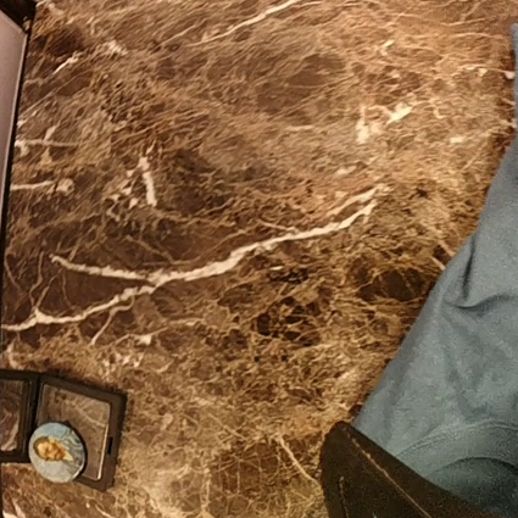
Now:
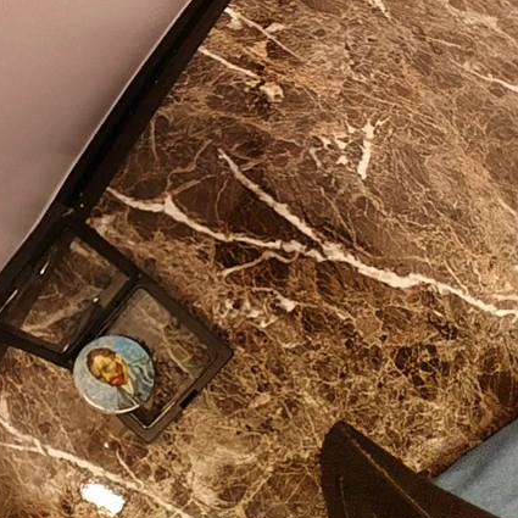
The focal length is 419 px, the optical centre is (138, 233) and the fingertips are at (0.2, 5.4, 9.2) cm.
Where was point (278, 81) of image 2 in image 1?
[66, 174]
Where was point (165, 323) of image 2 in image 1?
[74, 399]
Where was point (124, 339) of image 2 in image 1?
[48, 424]
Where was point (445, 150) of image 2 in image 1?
[214, 127]
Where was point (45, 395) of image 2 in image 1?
[36, 488]
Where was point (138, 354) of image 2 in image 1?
[61, 430]
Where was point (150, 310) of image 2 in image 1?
[60, 395]
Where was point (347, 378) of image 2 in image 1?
[224, 368]
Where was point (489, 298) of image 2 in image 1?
[323, 219]
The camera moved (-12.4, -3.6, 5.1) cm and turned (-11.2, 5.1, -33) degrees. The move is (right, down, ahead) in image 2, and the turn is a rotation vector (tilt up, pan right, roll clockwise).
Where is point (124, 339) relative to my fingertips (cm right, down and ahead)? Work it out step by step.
In image 1: (48, 424)
Lens distortion: too large to triangulate
Estimated depth ≈ 21.8 cm
Right of the camera ≈ -0.7 cm
Down from the camera ≈ 5.7 cm
From the fingertips = (right, down, depth) − fingertips = (-0.7, 5.7, 21.8) − (0.2, 5.4, 9.2) = (-0.9, 0.3, 12.6) cm
Would closing now pinch that exact spot? no
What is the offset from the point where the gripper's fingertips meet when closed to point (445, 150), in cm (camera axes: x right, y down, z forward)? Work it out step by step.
In image 1: (214, 127)
Lens distortion: too large to triangulate
Estimated depth ≈ 21.7 cm
Right of the camera ≈ 19.9 cm
Down from the camera ≈ -5.3 cm
From the fingertips = (right, down, depth) − fingertips = (19.9, -5.3, 21.7) − (0.2, 5.4, 9.2) = (19.7, -10.7, 12.5) cm
Would closing now pinch that exact spot? no
